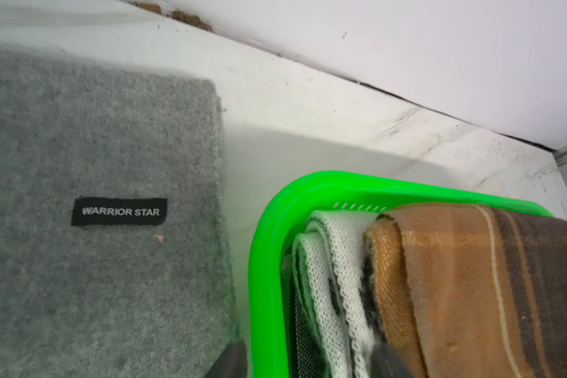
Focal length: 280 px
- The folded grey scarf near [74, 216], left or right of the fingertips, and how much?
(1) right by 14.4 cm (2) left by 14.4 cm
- (2)
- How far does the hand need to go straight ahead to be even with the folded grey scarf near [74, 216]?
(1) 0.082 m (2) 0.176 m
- (1)
